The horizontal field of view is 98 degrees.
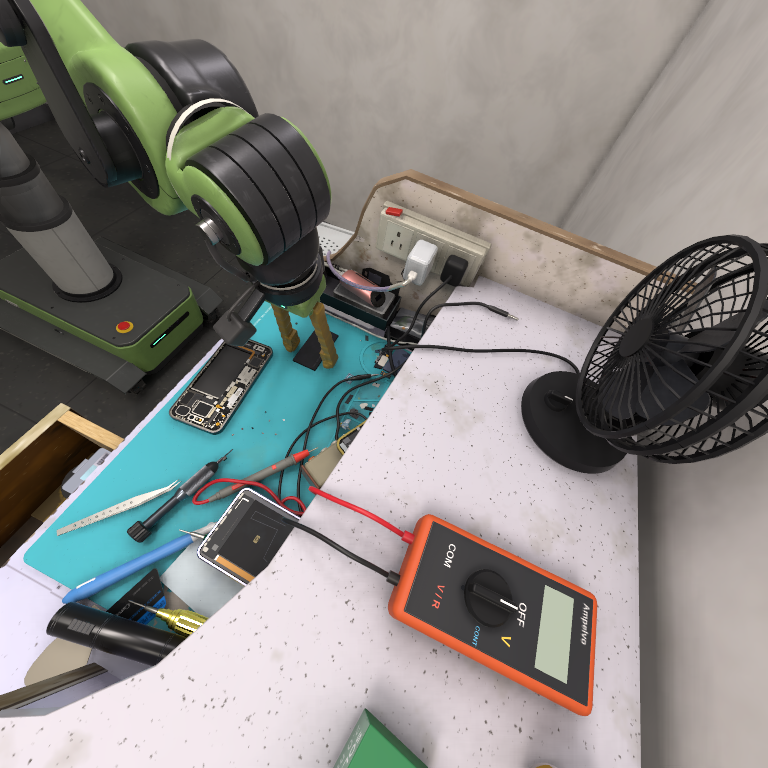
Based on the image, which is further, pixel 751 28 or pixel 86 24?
pixel 751 28

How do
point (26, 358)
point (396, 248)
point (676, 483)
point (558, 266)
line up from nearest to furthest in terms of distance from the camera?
point (676, 483) < point (558, 266) < point (396, 248) < point (26, 358)

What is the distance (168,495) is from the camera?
372 mm

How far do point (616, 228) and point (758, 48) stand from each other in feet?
0.96

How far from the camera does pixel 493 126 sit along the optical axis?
1174 millimetres

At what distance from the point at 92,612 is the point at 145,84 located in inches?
16.59

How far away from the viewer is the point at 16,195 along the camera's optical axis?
2.704ft

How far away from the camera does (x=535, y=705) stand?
23.0 centimetres

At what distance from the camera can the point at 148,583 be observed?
12.68 inches

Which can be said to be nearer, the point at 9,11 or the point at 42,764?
the point at 9,11

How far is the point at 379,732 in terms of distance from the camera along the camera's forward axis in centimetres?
18.9

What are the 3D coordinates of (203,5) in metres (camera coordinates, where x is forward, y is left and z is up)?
(1.245, 0.682, 1.430)

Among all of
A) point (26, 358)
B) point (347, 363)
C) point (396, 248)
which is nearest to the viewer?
point (396, 248)

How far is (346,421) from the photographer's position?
17.55 inches

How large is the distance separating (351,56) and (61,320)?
134.3cm

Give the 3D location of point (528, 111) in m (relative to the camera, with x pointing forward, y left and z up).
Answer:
(1.107, -0.485, 0.915)

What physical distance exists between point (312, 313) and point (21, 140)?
275.2 centimetres

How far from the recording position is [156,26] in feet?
4.48

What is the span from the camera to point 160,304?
113.8cm

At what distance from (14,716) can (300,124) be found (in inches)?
71.72

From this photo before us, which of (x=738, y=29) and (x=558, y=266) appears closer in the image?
(x=558, y=266)

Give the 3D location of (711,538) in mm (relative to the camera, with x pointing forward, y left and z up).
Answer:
(262, -261, -123)

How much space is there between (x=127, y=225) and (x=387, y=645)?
6.961ft
